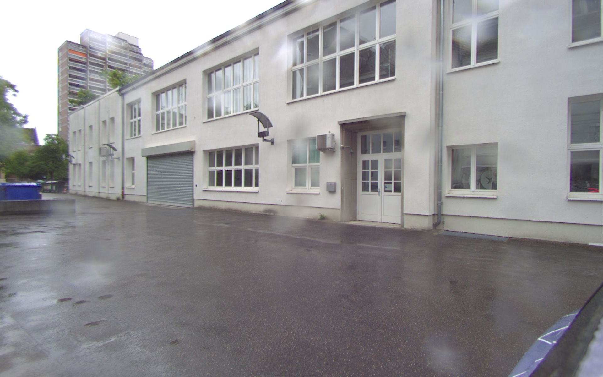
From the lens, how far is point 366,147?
12.8m

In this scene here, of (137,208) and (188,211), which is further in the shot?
(137,208)

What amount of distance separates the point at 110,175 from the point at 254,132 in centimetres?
1909

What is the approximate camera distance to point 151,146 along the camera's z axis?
71.4ft

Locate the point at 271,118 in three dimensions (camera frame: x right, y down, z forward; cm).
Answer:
(-116, -279, 1372)

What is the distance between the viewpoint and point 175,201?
64.2ft

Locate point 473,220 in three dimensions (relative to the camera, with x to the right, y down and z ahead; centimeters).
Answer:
(509, 97, 901)

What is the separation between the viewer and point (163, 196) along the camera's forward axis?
20576mm

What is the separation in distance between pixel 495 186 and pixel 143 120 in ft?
72.3

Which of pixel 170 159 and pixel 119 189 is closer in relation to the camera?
pixel 170 159

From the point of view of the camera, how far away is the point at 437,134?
9.61m

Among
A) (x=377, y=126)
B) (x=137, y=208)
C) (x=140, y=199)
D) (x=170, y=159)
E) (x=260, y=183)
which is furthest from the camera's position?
(x=140, y=199)

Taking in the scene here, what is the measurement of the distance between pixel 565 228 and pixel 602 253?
4.25ft

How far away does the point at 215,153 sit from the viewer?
17136 millimetres

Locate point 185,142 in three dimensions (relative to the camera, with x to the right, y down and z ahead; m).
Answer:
(-6.44, -2.33, 17.96)

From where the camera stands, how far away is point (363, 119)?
10626 mm

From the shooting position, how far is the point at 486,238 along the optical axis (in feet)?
28.4

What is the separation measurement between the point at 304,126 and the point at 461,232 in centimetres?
671

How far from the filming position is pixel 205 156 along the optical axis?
1755cm

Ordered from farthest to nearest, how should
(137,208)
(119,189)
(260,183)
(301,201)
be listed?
(119,189) → (137,208) → (260,183) → (301,201)

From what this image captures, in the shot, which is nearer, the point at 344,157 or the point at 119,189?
the point at 344,157

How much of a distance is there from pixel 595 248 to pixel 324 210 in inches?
295

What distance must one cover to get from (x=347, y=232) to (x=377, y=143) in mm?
5812
